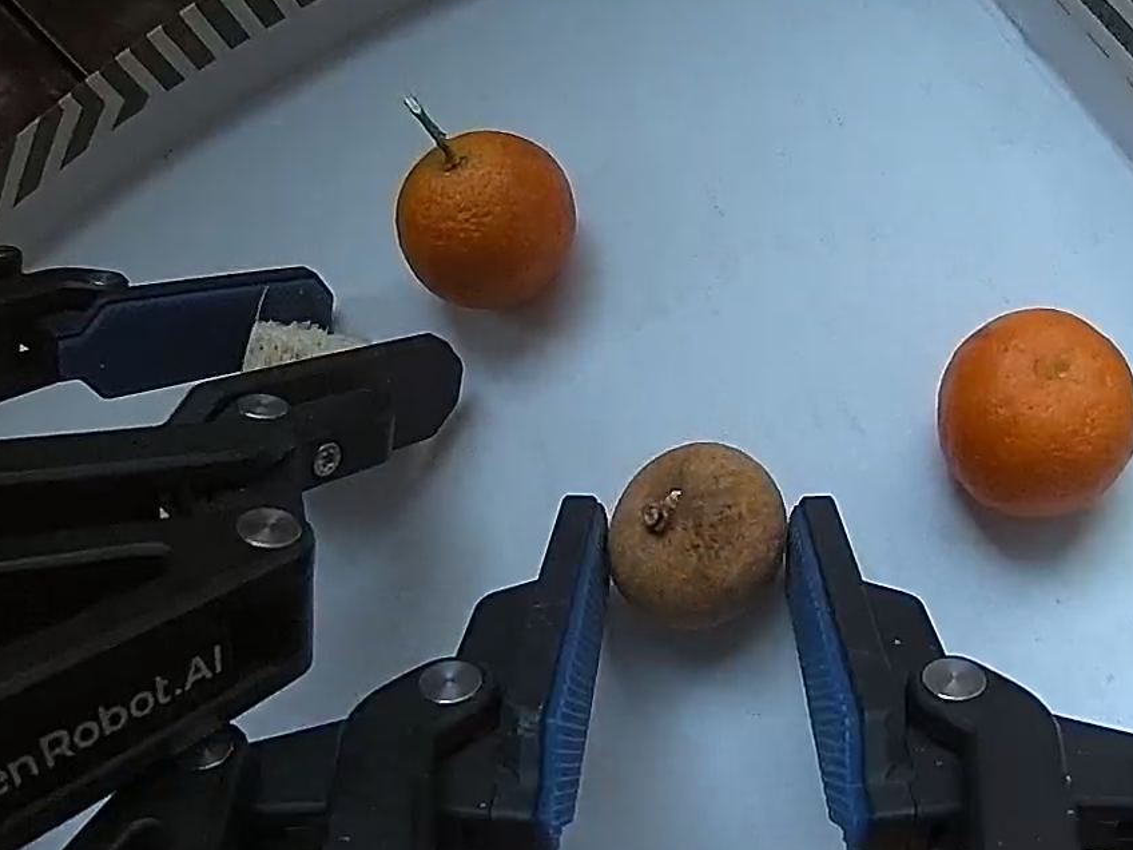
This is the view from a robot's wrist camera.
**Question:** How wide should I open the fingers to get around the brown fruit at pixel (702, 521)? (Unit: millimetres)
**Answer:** That'd be about 27 millimetres.

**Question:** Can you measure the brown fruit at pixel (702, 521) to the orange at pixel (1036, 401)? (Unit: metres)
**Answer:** Somewhere around 0.050 metres.

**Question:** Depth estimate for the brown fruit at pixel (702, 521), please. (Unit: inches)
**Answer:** About 4.4 inches.

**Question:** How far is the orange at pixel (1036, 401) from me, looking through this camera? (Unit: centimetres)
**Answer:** I'd estimate 10.8 centimetres.

